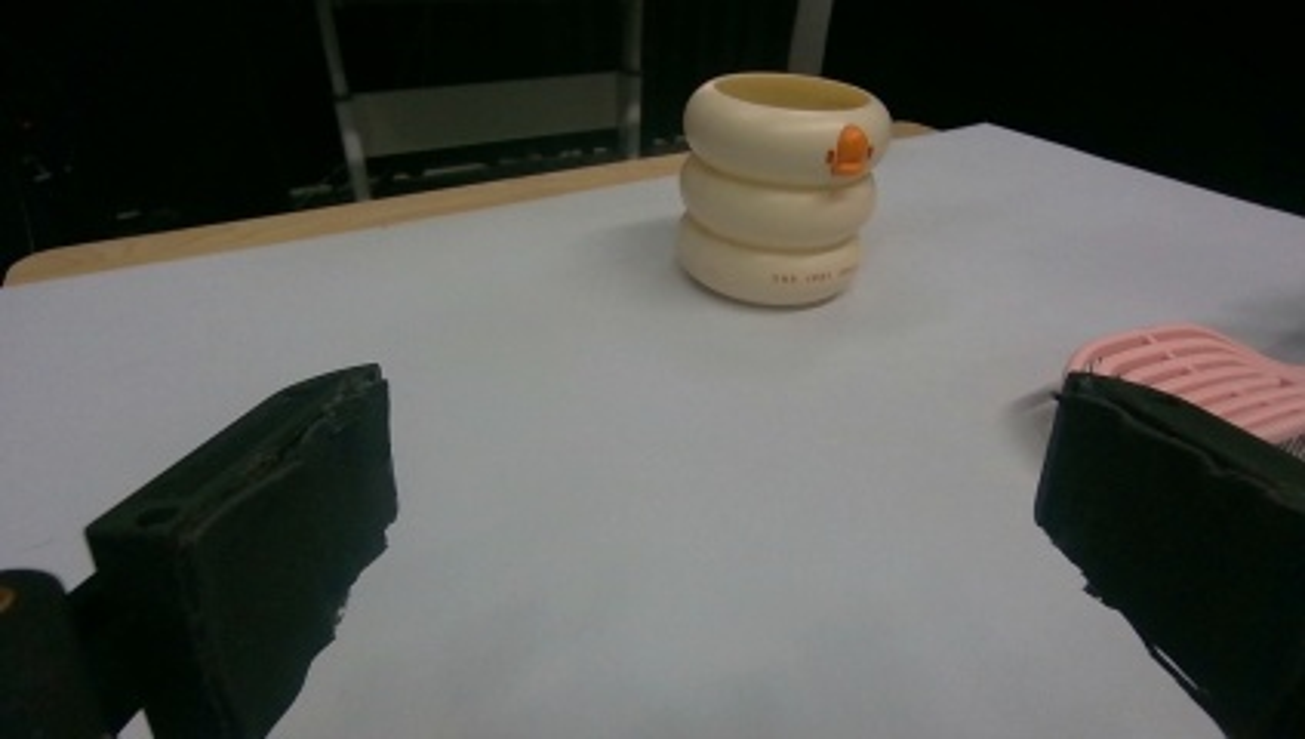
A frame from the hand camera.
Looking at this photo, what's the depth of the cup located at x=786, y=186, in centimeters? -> ~31.2 centimeters
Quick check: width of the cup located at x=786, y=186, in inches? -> ~3.7 inches
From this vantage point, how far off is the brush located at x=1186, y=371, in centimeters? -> ~26.4 centimeters
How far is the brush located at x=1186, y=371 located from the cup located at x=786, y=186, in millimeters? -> ~180 millimeters
